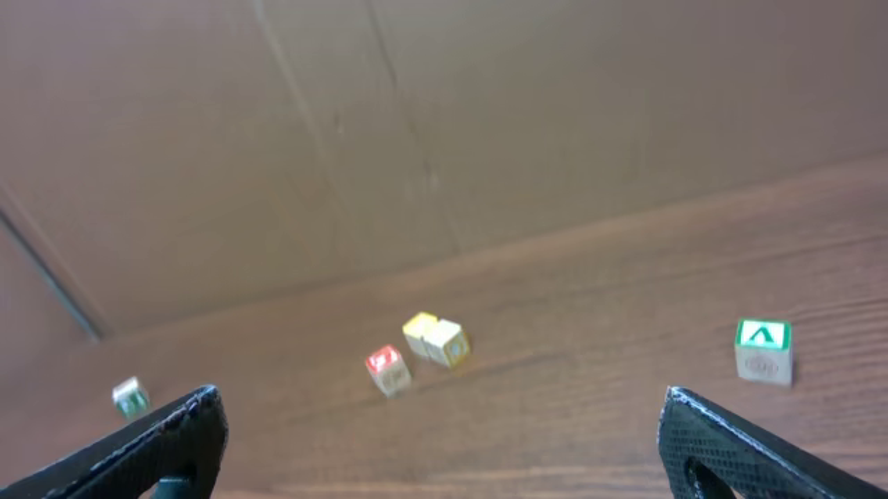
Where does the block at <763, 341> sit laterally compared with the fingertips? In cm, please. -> right: 21.4 centimetres
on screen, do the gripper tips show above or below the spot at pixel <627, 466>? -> above
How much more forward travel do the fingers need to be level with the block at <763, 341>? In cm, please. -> 17.4 centimetres
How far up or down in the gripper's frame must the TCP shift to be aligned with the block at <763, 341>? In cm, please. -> down: 10.9 centimetres
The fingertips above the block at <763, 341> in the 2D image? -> no
